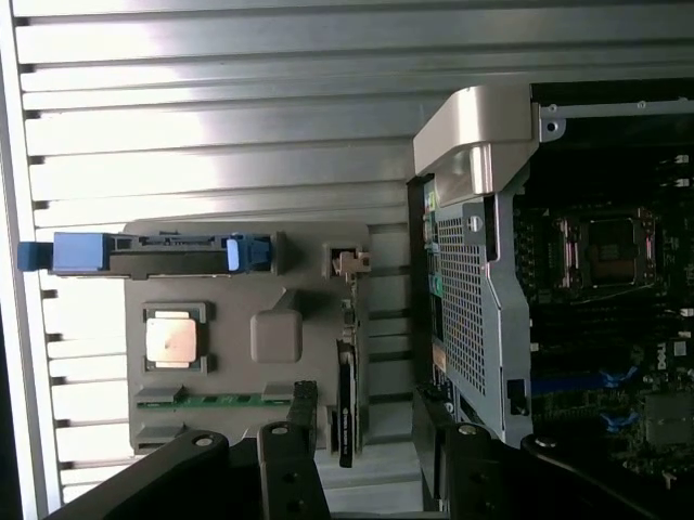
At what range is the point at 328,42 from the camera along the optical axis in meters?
0.383

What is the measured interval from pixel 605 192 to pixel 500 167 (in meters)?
0.214

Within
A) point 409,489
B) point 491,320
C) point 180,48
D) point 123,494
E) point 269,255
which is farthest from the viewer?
point 409,489

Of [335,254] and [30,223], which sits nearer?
[335,254]

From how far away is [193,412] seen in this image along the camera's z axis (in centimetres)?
38.6

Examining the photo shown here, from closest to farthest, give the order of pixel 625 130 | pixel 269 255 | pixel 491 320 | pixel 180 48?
1. pixel 491 320
2. pixel 625 130
3. pixel 269 255
4. pixel 180 48

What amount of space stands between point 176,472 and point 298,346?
168 millimetres

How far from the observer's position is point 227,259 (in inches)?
9.20

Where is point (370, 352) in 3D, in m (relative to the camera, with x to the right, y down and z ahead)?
(0.023, 0.082, 0.398)

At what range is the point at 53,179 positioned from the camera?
0.381 m

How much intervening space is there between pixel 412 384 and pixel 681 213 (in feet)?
0.956

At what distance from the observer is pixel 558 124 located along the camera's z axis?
0.746 ft

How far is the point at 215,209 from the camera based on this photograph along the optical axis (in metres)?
0.386

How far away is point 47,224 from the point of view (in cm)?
38.3

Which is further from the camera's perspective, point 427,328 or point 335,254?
point 427,328

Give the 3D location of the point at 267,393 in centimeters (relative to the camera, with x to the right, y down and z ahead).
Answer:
(-6.9, 11.3, 37.2)

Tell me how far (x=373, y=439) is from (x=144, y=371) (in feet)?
0.711

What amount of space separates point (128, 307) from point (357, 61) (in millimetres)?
302

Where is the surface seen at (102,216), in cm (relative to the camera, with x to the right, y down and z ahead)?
(-22.0, -4.4, 38.3)

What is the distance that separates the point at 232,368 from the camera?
15.20 inches

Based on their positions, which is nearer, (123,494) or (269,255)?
(123,494)

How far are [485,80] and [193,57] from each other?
265 mm

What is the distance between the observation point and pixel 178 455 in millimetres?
90
